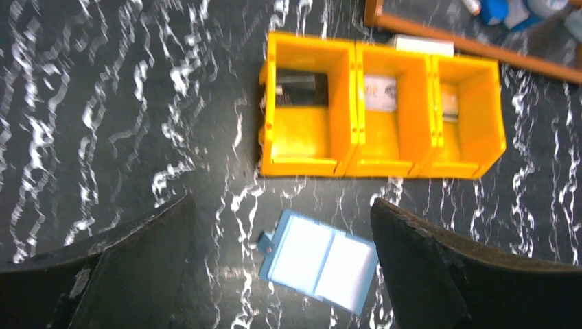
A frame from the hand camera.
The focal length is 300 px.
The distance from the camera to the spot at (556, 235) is 21.3 in.
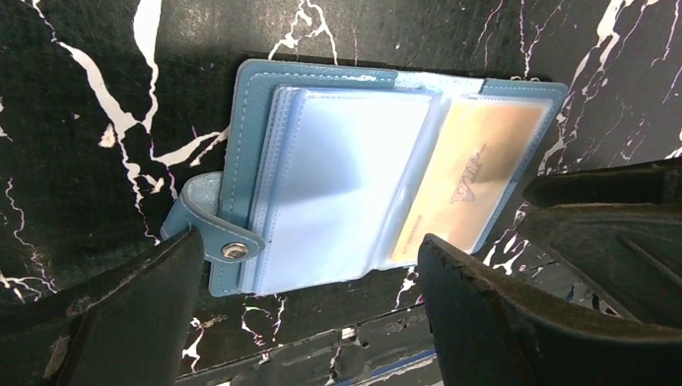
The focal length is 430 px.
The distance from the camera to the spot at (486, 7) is 6.3 in.
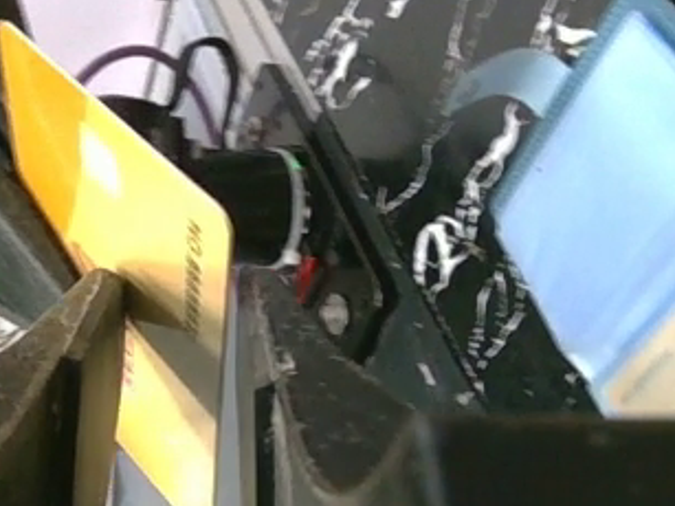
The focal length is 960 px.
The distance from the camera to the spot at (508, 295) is 14.3 in.
